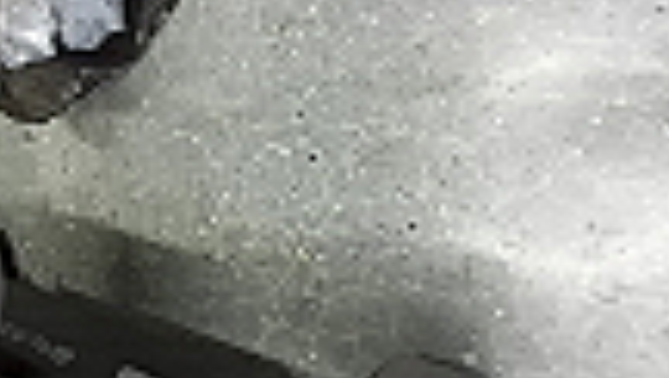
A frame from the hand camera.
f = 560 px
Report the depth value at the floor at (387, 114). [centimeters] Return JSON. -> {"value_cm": 41.6}
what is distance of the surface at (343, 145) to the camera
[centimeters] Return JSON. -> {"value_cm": 43.6}
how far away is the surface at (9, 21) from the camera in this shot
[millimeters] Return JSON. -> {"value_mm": 400}
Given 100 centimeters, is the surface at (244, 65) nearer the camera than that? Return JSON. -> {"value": true}
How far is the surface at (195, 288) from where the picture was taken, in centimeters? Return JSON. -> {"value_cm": 54.1}
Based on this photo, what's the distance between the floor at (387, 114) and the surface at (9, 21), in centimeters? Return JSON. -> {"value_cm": 29.4}
